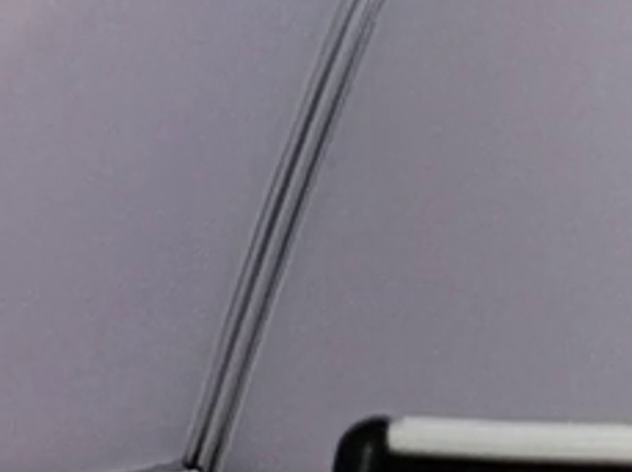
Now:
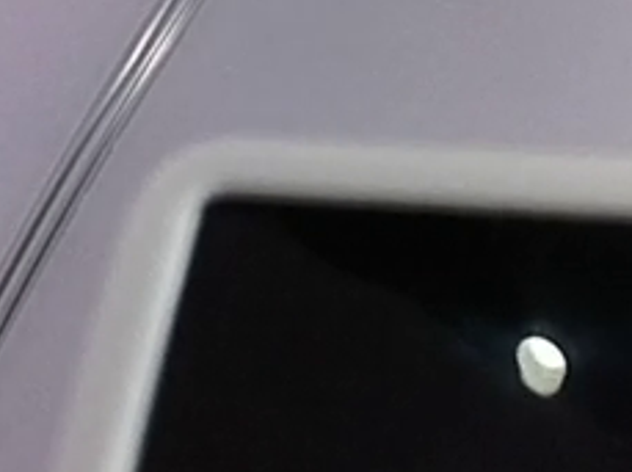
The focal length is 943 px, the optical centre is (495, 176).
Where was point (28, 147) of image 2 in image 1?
[291, 38]
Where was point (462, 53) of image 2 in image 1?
out of view
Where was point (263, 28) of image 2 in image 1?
out of view
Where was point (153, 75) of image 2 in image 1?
out of view
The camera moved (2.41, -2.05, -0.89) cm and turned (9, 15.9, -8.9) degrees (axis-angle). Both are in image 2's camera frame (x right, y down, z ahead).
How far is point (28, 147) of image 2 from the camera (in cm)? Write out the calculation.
In image 1: (291, 38)
Lens distortion: too large to triangulate
Depth by eye ≈ 84.5 cm
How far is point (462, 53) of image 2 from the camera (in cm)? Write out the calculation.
In image 1: out of view, so can't triangulate
Depth by eye ≈ 89.8 cm
